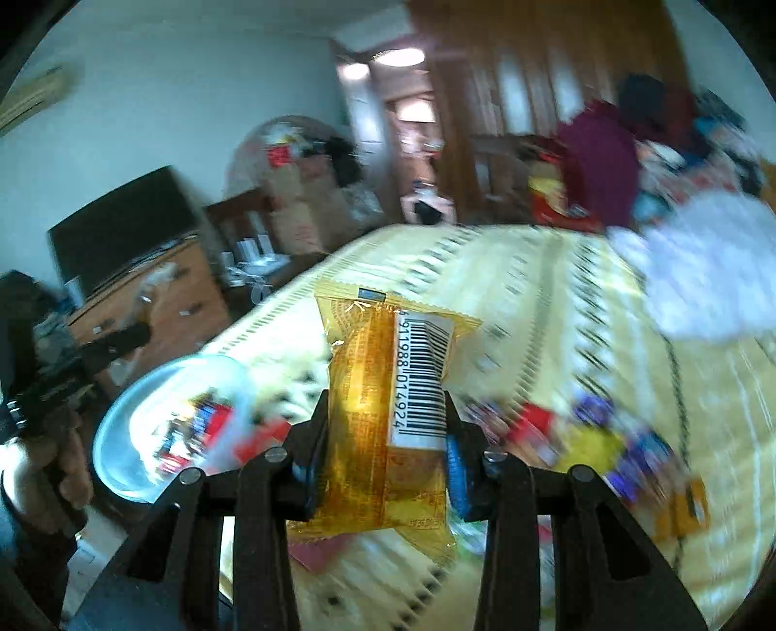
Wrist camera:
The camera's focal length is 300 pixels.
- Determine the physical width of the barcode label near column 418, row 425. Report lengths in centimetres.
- I'd say 1.8 cm.
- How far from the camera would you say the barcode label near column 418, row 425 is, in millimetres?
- It's 100 mm away.
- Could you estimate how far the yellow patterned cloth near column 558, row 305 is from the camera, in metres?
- Its depth is about 0.651 m.
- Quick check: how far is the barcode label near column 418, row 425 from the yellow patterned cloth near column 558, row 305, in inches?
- ~27.3 in
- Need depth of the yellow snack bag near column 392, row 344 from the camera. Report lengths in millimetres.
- The camera is 118 mm from the yellow snack bag near column 392, row 344.
